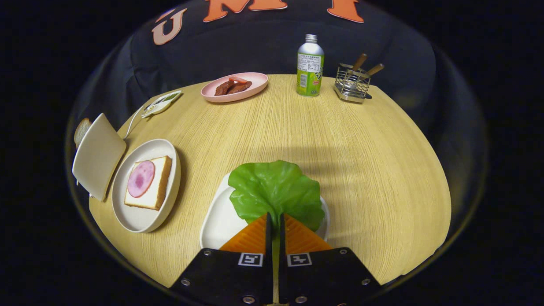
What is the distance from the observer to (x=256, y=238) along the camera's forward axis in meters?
0.092

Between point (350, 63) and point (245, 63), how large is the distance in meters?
0.467

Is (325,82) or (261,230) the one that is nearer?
(261,230)

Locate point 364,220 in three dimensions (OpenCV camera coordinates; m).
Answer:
(0.120, 0.100, 0.139)

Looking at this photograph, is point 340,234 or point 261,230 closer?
point 261,230

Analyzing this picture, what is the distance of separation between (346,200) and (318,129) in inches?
6.08

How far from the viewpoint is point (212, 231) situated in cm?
14.5

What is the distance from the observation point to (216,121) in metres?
0.298

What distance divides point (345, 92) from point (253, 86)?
264 millimetres

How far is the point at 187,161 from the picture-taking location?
0.226 m

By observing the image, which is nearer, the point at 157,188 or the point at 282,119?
the point at 157,188

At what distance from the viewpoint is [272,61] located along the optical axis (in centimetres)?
50.4

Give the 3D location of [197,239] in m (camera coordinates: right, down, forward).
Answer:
(-0.100, 0.129, 0.139)

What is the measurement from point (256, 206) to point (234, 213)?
45 mm

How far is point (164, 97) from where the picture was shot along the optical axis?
0.462 metres

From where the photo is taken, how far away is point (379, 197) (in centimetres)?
15.8

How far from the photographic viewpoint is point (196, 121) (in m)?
0.309

